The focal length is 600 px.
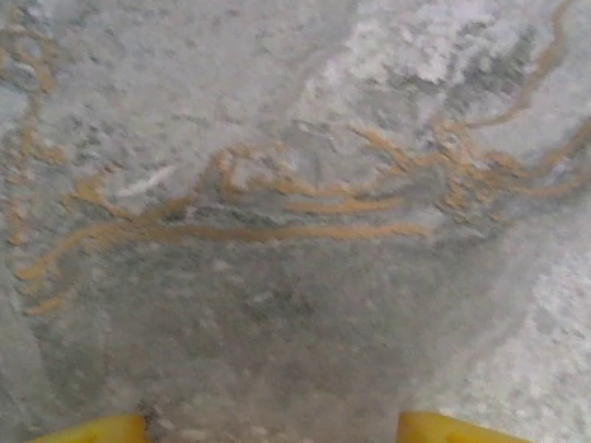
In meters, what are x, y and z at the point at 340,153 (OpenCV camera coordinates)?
(0.007, -0.011, 0.099)

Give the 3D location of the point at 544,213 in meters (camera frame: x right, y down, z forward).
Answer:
(0.043, -0.001, 0.104)

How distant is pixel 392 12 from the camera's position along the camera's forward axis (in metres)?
0.101

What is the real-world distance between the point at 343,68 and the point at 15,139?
0.179 ft

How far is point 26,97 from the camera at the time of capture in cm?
9.2

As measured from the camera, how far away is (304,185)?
0.098m

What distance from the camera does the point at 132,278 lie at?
9.4 centimetres

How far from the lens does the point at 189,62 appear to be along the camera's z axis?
96 mm

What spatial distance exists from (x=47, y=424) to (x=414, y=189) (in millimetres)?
71

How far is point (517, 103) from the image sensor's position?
4.10 inches

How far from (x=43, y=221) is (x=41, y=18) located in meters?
0.033

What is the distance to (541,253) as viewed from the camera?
0.342 feet

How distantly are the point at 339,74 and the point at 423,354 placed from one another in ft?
0.160

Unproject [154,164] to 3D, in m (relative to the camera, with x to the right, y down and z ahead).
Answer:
(-0.023, -0.009, 0.095)

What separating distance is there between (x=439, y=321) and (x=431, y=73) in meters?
0.042

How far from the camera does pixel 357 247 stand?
99 mm

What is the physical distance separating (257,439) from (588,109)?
80 millimetres

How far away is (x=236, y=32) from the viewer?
3.83 inches
